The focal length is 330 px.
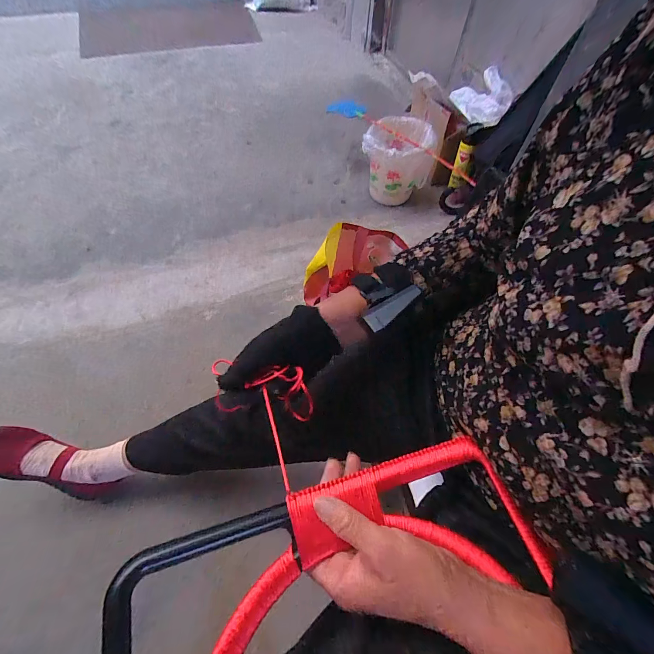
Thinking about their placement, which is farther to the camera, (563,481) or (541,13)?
(541,13)

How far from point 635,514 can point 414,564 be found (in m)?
0.133

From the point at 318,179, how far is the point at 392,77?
0.822 metres

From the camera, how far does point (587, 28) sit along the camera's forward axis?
643mm

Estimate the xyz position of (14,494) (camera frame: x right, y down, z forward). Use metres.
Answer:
(-0.668, 0.357, 0.704)

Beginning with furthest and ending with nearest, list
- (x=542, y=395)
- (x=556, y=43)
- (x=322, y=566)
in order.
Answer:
(x=556, y=43) > (x=322, y=566) > (x=542, y=395)

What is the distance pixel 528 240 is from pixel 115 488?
0.864 metres

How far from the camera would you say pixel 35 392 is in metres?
0.820

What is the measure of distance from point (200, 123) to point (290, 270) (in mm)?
962

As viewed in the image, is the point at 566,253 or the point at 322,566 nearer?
the point at 566,253

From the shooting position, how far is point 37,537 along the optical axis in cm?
66.5

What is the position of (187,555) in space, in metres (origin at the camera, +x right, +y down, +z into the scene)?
(-0.101, 0.166, 0.240)

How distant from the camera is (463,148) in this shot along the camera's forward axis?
1.076 meters

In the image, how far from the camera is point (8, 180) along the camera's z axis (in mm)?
1290

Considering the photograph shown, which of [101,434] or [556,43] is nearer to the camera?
[101,434]

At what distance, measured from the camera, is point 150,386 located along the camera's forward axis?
86.0 cm

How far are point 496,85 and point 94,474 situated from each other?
5.002ft

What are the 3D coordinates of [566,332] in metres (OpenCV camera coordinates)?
(0.142, 0.003, 0.195)

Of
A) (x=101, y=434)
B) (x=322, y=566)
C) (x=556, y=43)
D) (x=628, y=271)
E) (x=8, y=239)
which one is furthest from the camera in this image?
(x=8, y=239)

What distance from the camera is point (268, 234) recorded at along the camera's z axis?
118.2 centimetres

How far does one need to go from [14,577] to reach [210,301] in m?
0.717

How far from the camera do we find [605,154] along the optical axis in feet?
0.646

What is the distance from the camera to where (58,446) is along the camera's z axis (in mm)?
649
